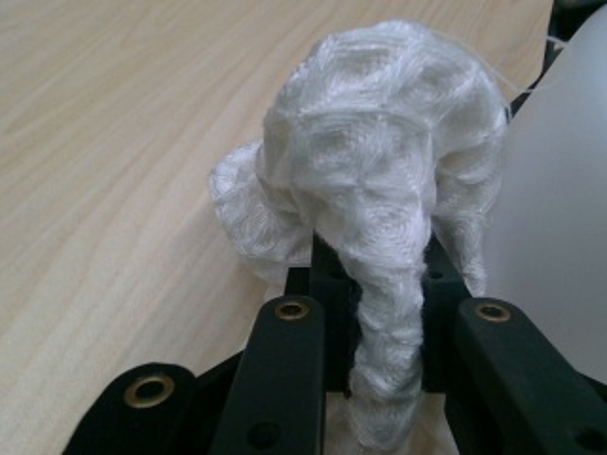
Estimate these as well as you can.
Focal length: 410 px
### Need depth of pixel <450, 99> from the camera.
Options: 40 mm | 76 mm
76 mm

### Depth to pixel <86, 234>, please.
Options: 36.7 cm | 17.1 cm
17.1 cm

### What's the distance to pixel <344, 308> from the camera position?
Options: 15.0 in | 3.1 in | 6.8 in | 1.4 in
3.1 in

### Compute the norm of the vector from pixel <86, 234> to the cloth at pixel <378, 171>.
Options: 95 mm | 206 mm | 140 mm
140 mm

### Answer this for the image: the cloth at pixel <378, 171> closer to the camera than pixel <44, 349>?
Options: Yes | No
Yes

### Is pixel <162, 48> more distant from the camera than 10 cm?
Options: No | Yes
Yes

